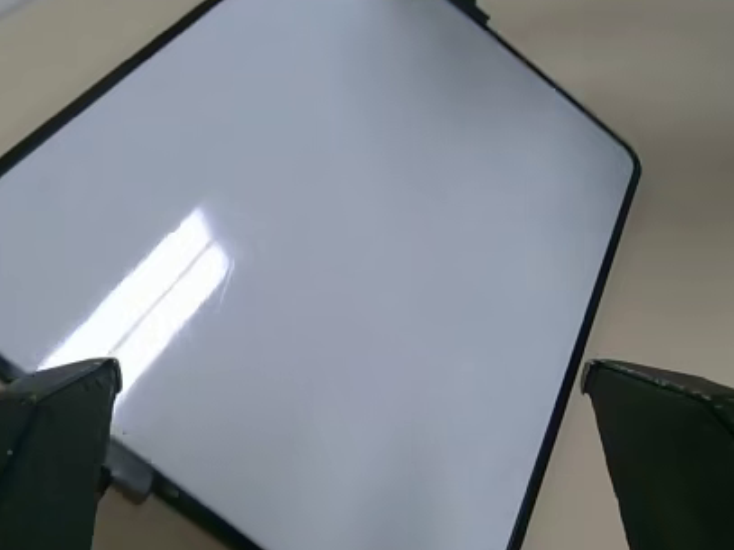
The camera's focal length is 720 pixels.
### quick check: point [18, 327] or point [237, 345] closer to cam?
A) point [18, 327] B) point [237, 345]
A)

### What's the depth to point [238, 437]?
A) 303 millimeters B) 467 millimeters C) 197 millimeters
C)

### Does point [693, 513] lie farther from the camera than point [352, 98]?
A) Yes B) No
B)

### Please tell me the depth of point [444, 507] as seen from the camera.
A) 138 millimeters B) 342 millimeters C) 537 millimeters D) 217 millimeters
D)

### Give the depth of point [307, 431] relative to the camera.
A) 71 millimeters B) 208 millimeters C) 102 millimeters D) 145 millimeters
B)

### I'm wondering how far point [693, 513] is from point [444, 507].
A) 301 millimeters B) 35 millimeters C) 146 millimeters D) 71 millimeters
C)

